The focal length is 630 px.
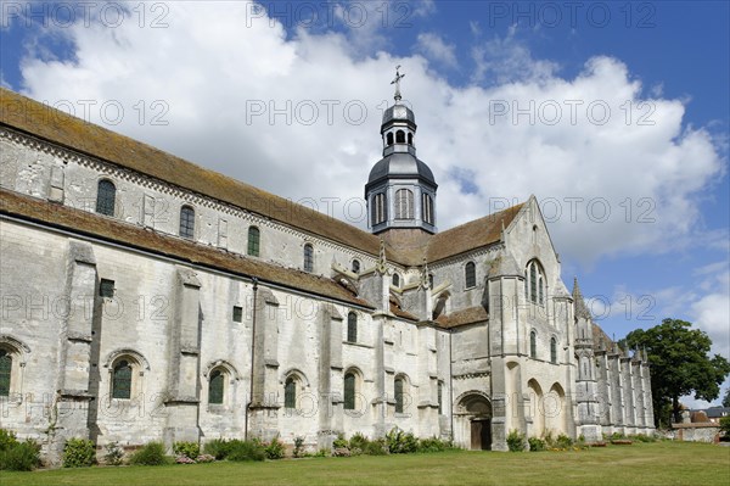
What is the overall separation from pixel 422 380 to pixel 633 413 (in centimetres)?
3342

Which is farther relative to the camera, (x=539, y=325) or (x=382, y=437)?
(x=539, y=325)

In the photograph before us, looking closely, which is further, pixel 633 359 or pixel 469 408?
pixel 633 359

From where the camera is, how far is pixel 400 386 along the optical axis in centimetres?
3600

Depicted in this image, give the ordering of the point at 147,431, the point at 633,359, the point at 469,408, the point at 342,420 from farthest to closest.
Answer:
1. the point at 633,359
2. the point at 469,408
3. the point at 342,420
4. the point at 147,431

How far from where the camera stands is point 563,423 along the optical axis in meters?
41.3

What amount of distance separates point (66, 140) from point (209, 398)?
12.7 meters

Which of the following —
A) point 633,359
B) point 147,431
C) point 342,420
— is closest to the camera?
point 147,431

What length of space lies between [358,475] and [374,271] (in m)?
17.6

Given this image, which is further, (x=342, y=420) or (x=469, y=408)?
(x=469, y=408)

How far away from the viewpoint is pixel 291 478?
17766 mm

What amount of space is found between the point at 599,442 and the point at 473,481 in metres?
29.7

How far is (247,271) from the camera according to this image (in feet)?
98.6

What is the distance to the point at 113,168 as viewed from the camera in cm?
2848

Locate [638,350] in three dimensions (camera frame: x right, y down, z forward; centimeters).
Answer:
(2872, 1126, 6656)

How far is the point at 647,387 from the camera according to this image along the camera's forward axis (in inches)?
2499

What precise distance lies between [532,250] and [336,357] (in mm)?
17035

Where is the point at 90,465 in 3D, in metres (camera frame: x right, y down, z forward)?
(-9.07, 7.36, 20.92)

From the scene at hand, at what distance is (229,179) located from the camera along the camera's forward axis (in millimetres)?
37344

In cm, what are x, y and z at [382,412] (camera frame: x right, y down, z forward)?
(92, 881, 3297)

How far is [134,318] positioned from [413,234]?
28.0 metres

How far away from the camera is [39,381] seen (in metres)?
21.0

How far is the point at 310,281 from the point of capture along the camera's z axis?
112 feet
